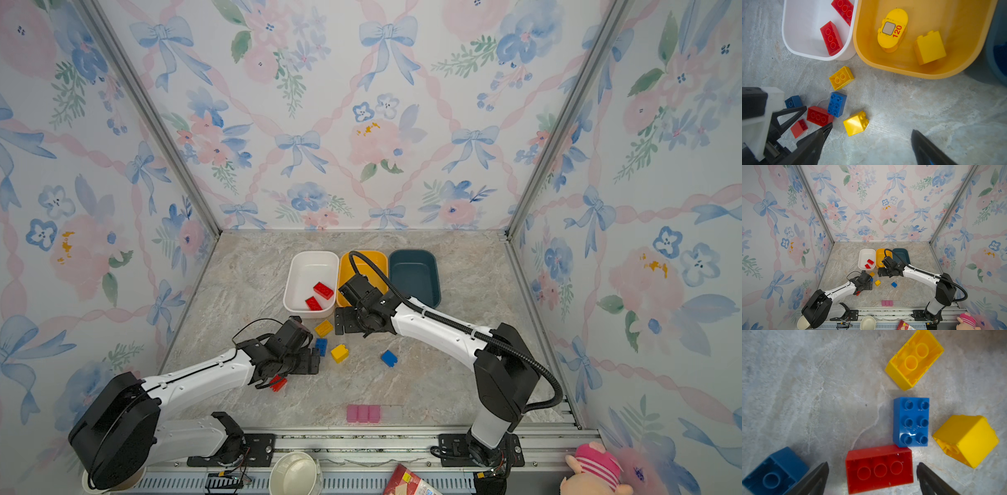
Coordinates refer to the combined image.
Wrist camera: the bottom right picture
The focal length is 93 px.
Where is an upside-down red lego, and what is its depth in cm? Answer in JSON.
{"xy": [879, 469], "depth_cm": 9.4}
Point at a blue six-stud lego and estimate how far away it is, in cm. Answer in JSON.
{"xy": [911, 421], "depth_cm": 9.1}
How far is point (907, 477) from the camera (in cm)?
9.4
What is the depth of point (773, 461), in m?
0.082
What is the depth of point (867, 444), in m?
0.110
